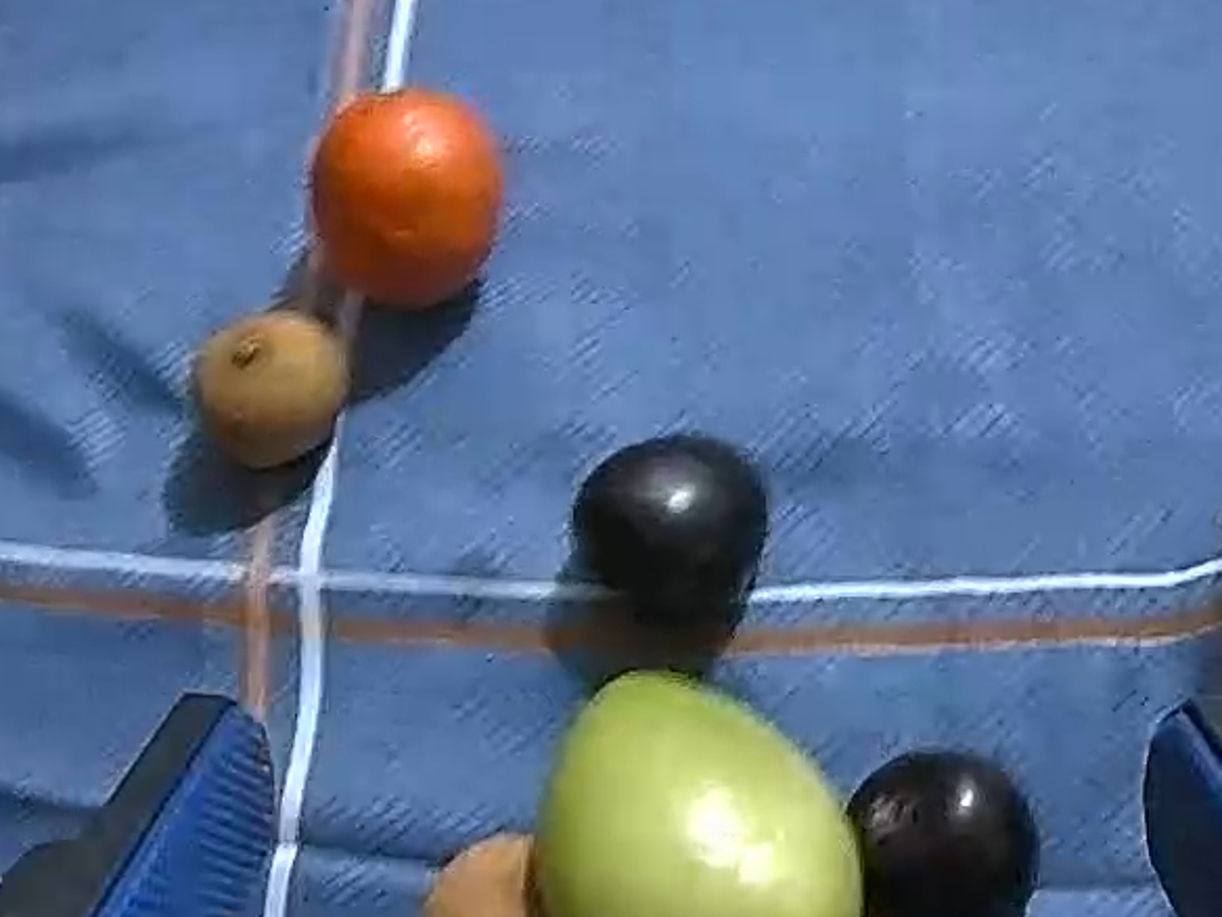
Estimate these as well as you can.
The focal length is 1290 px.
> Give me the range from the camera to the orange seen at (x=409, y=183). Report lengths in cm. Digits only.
20
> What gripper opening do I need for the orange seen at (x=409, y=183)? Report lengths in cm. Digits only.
3
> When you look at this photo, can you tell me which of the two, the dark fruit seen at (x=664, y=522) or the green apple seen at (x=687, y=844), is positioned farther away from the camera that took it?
dark fruit
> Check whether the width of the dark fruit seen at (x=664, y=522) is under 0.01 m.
no
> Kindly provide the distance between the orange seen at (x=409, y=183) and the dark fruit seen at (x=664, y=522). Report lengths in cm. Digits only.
7
